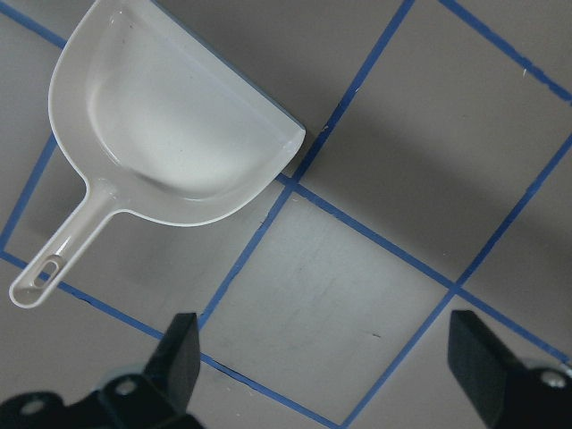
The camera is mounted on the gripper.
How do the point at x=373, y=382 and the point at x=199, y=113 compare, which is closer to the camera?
point at x=199, y=113
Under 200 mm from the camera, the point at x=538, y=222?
no
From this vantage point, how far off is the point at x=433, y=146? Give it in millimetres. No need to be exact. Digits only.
459
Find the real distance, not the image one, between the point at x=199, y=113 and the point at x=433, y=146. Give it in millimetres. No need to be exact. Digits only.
253
